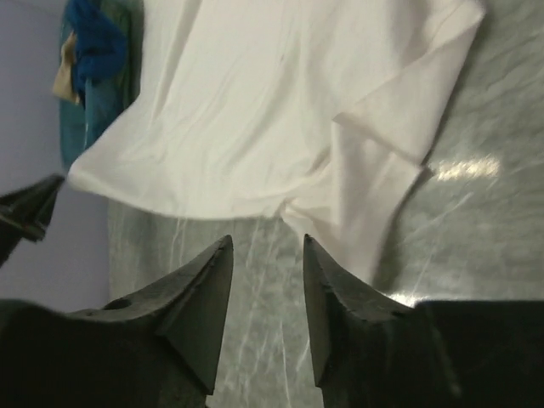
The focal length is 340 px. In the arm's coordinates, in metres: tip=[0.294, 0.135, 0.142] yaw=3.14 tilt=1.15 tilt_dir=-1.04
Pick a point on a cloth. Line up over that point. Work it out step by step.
Cloth: pixel (295, 110)
Going straight down, the gripper lands at: (413, 232)
Offset right in the picture ≈ -0.114 m
Offset up in the picture ≈ 0.112 m
Picture right, in the arm's axes = (cos(yaw), sin(yaw)) = (cos(3.14), sin(3.14)) = (-1.000, 0.002)
Picture up, in the arm's axes = (-sin(yaw), cos(yaw)) = (-0.002, -1.000)
Move = offset right × picture right + offset up × picture up = -0.114 × (-1.000, 0.002) + 0.112 × (-0.002, -1.000) = (0.114, -0.112) m
Goal = tip + move = (0.294, 0.135) + (0.114, -0.112) = (0.408, 0.023) m
Distance to move = √(0.114² + (-0.112)²) = 0.160 m
Lined up already (within 0.02 m)? 0.160 ≥ 0.02, so no
